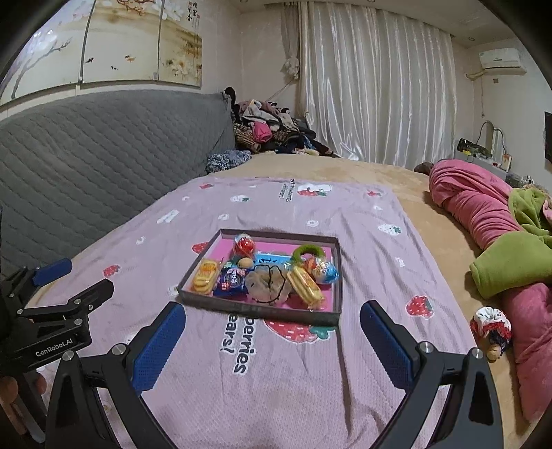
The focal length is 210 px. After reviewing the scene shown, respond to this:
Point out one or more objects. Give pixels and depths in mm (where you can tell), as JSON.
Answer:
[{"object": "pink quilt", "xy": [476, 204]}, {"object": "tan blanket", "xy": [445, 256], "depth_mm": 459}, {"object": "small doll", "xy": [492, 328]}]

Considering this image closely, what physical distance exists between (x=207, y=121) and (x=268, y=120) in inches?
28.10

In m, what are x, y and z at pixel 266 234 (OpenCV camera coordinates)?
(-0.020, -0.018, 0.538)

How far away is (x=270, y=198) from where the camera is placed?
0.771m

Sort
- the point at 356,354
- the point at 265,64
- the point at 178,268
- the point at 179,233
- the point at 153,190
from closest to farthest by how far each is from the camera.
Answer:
the point at 356,354 → the point at 178,268 → the point at 179,233 → the point at 153,190 → the point at 265,64

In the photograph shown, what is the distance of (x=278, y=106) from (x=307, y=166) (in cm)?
162.0

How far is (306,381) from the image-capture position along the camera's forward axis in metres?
0.240

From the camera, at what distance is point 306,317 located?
1.096 feet

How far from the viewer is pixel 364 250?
491 mm

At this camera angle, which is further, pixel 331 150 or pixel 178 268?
pixel 331 150

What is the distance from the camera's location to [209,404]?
208mm

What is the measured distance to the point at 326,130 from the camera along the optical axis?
86.59 inches

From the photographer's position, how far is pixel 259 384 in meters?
0.240

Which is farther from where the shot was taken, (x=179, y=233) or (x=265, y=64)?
(x=265, y=64)

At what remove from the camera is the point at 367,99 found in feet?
6.337

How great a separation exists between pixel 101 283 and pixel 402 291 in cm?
47.7

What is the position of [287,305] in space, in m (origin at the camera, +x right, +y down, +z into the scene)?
(0.023, 0.113, 0.363)

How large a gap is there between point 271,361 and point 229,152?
153.3 cm
